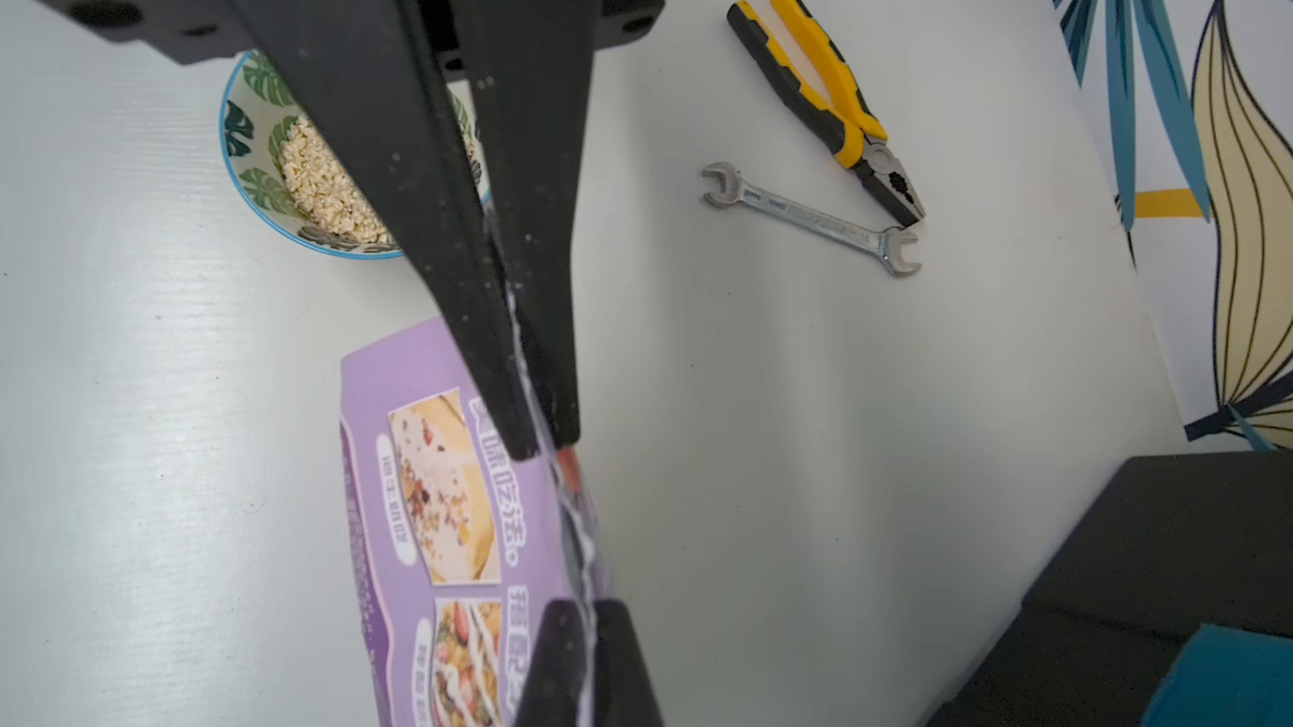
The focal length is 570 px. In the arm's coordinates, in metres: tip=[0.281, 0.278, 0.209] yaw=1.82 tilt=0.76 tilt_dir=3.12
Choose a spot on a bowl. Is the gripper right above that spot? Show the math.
Bowl: pixel (252, 159)
Going straight down, the gripper lands at: (486, 524)
Error right in the image ≈ -0.115 m
Error up in the image ≈ 0.147 m
Image right, in the arm's axes = (cos(yaw), sin(yaw)) = (cos(1.82), sin(1.82)) = (-0.247, 0.969)
Image up, in the arm's axes = (-sin(yaw), cos(yaw)) = (-0.969, -0.247)
Move = error right × image right + error up × image up = -0.115 × (-0.247, 0.969) + 0.147 × (-0.969, -0.247) = (-0.114, -0.148) m
Target = tip + move = (0.281, 0.278) + (-0.114, -0.148) = (0.167, 0.130) m
Distance to move = √((-0.114)² + (-0.148)²) = 0.187 m
Lined up (within 0.02 m)? 0.187 ≥ 0.02, so no
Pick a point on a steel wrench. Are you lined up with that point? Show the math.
Steel wrench: pixel (809, 219)
Going straight down, the gripper lands at: (486, 524)
Error right in the image ≈ 0.189 m
Error up in the image ≈ 0.167 m
Image right, in the arm's axes = (cos(yaw), sin(yaw)) = (cos(1.82), sin(1.82)) = (-0.247, 0.969)
Image up, in the arm's axes = (-sin(yaw), cos(yaw)) = (-0.969, -0.247)
Move = error right × image right + error up × image up = 0.189 × (-0.247, 0.969) + 0.167 × (-0.969, -0.247) = (-0.209, 0.142) m
Target = tip + move = (0.281, 0.278) + (-0.209, 0.142) = (0.072, 0.420) m
Distance to move = √((-0.209)² + 0.142²) = 0.253 m
Lined up (within 0.02 m)? 0.253 ≥ 0.02, so no
